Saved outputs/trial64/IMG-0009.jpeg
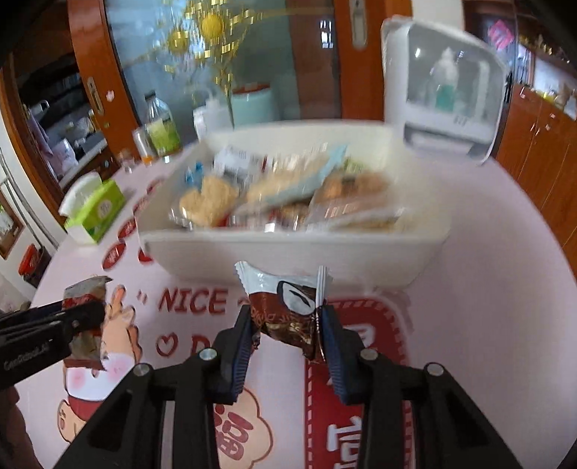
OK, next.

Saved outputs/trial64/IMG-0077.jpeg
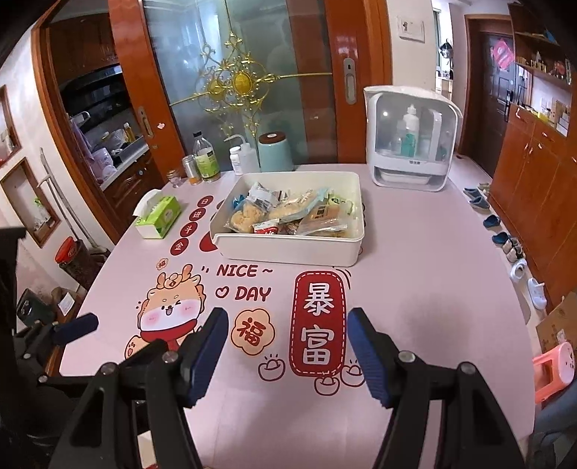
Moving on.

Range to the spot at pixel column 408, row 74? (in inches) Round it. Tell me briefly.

Looks like 20 inches.

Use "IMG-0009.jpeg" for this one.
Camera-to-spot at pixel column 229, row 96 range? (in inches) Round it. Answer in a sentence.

Its depth is about 20 inches.

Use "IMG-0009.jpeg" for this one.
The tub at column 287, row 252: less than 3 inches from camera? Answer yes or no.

No.

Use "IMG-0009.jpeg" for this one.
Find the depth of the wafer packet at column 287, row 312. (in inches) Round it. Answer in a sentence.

It's about 4 inches away.

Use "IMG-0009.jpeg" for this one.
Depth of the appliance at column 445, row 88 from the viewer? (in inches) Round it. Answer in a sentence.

It's 12 inches away.

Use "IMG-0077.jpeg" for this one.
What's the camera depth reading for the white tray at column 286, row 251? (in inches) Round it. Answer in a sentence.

The white tray at column 286, row 251 sits about 17 inches away.

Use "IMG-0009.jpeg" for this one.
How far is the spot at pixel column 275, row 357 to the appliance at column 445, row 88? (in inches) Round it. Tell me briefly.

Estimated: 21 inches.

